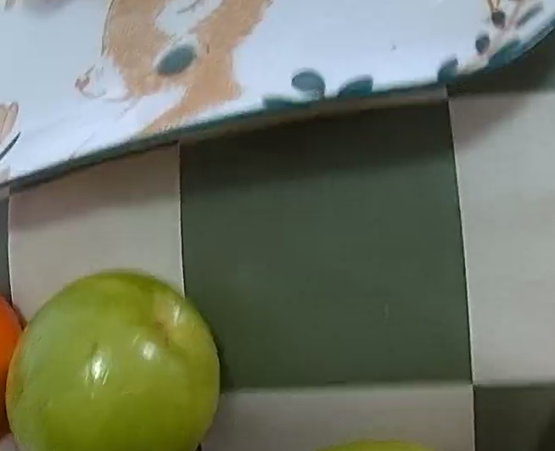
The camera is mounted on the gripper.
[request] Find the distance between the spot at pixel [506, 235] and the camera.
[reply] Roughly 12.1 centimeters from the viewpoint.
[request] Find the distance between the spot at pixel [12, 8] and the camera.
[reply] Roughly 19.2 centimeters from the viewpoint.
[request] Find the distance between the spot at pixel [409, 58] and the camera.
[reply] Roughly 11.3 centimeters from the viewpoint.
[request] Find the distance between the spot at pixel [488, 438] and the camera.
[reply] Roughly 11.6 centimeters from the viewpoint.
